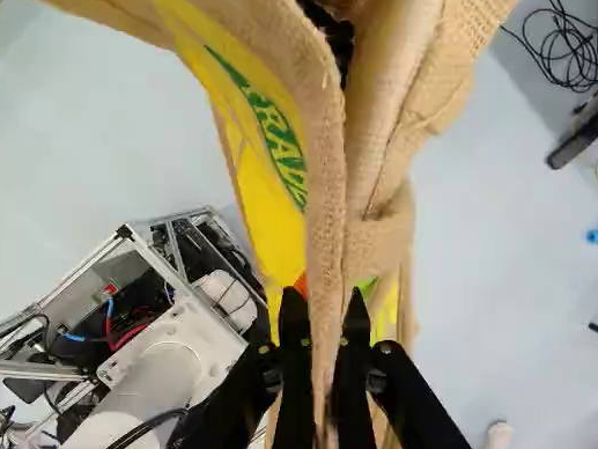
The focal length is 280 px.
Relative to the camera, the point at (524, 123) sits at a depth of 106 cm.
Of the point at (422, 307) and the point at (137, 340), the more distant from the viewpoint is the point at (422, 307).
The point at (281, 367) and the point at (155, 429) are 41 cm apart.
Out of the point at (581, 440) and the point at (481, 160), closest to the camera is the point at (481, 160).
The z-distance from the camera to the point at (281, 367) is 12 cm.
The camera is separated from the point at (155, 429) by 40 cm.
